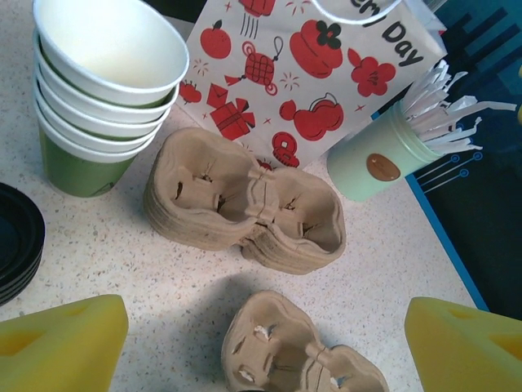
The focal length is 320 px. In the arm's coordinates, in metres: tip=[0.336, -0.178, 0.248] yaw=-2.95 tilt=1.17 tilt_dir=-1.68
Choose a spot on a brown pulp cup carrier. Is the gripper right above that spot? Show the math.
Brown pulp cup carrier: at (210, 199)
Going straight down, the gripper lands at: (105, 373)
Gap right in the picture ≈ 0.051 m
Gap up in the picture ≈ 0.159 m
Picture right, in the arm's axes = (cos(yaw), sin(yaw)) = (cos(-2.95), sin(-2.95)) = (-0.982, -0.190)
Picture up, in the arm's axes = (-sin(yaw), cos(yaw)) = (0.190, -0.982)
Move = gap right × picture right + gap up × picture up = 0.051 × (-0.982, -0.190) + 0.159 × (0.190, -0.982) = (-0.020, -0.166) m
Goal = tip + move = (0.336, -0.178) + (-0.020, -0.166) = (0.316, -0.344) m
Length of the move = √((-0.020)² + (-0.166)²) = 0.167 m
Lined up (within 0.02 m)? 0.167 ≥ 0.02, so no
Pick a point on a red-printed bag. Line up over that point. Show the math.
Red-printed bag: at (287, 77)
Going straight down, the gripper lands at: (105, 373)
Gap right in the picture ≈ 0.086 m
Gap up in the picture ≈ 0.283 m
Picture right, in the arm's axes = (cos(yaw), sin(yaw)) = (cos(-2.95), sin(-2.95)) = (-0.982, -0.190)
Picture up, in the arm's axes = (-sin(yaw), cos(yaw)) = (0.190, -0.982)
Move = gap right × picture right + gap up × picture up = 0.086 × (-0.982, -0.190) + 0.283 × (0.190, -0.982) = (-0.031, -0.294) m
Goal = tip + move = (0.336, -0.178) + (-0.031, -0.294) = (0.305, -0.472) m
Length of the move = √((-0.031)² + (-0.294)²) = 0.296 m
Lined up to begin with (within 0.02 m)? 0.296 ≥ 0.02, so no
